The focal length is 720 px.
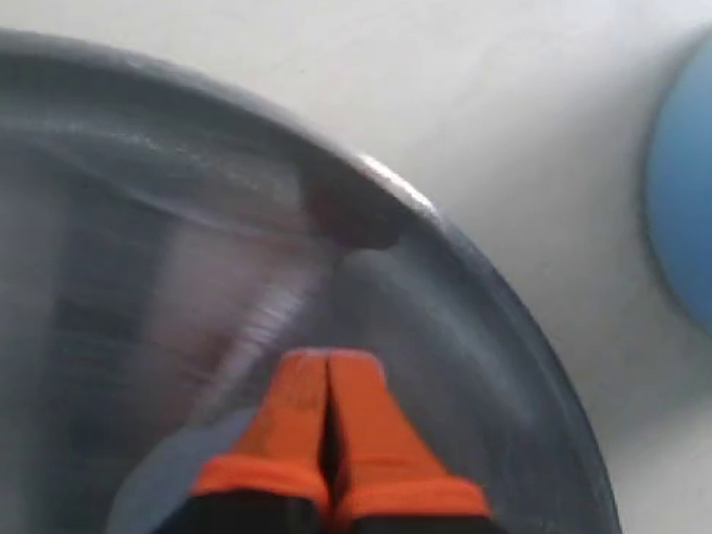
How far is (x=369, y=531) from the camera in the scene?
2.85 inches

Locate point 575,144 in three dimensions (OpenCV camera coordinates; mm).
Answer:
(49, -28, 164)

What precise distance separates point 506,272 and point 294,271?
0.049 m

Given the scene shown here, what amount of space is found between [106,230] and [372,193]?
2.02 inches

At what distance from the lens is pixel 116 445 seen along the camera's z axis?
0.141 m

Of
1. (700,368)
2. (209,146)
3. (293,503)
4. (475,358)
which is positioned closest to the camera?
(293,503)

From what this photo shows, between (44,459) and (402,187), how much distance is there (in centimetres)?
8.6

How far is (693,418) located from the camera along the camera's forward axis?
18.3 centimetres

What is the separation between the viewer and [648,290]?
6.87 inches

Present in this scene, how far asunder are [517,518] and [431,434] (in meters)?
0.027

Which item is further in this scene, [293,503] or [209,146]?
[209,146]

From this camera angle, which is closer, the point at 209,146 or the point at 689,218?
the point at 209,146

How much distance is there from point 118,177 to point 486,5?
3.33 inches

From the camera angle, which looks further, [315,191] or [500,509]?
[500,509]

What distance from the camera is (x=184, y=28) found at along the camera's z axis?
0.135 m

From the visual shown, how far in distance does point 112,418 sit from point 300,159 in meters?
0.061

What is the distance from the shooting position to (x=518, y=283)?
0.537 ft

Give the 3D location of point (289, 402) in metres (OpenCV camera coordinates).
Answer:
(-0.009, 0.018, 0.098)

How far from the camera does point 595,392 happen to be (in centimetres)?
17.4

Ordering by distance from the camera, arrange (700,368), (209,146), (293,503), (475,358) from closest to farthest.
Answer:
(293,503), (209,146), (475,358), (700,368)

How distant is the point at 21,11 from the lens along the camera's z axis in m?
0.126

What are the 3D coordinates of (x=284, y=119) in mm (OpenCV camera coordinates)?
(-14, -28, 137)

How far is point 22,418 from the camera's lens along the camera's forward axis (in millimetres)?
134
